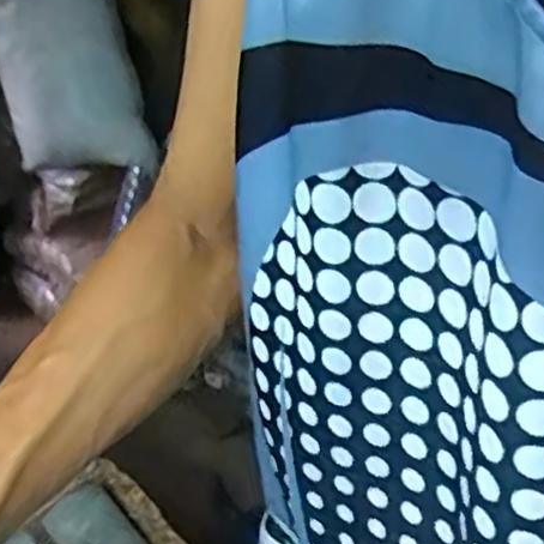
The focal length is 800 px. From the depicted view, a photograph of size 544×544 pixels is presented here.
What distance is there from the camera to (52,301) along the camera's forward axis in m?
2.042

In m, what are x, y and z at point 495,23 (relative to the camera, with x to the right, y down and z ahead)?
(0.056, -0.062, 0.202)

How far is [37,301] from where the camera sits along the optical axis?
2.075 m

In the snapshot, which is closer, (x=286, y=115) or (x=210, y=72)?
(x=286, y=115)

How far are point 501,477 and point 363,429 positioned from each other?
66mm

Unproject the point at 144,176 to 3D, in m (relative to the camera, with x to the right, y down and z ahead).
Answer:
(-0.295, -0.221, 1.819)

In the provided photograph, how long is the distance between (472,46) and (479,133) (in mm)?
23

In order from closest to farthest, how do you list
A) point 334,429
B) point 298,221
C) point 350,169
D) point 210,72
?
point 350,169
point 298,221
point 334,429
point 210,72

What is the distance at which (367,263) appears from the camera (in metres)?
0.271

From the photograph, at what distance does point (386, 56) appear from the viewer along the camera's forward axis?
0.782ft

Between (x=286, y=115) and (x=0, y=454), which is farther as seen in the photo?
(x=0, y=454)

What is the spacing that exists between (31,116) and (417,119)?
1780 mm

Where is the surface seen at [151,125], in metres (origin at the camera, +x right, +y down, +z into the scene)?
(-0.300, -0.366, 1.955)

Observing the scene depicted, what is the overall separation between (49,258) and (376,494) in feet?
5.772

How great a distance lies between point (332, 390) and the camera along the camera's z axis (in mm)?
304

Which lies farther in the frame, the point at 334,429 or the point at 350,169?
the point at 334,429

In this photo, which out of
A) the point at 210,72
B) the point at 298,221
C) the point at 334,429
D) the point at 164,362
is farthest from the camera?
the point at 164,362

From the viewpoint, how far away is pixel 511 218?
21.6 centimetres

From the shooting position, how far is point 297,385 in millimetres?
317

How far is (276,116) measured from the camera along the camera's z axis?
0.922 ft

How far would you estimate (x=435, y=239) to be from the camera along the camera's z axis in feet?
0.831

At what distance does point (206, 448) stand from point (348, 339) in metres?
0.428

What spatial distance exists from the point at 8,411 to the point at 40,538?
131 millimetres
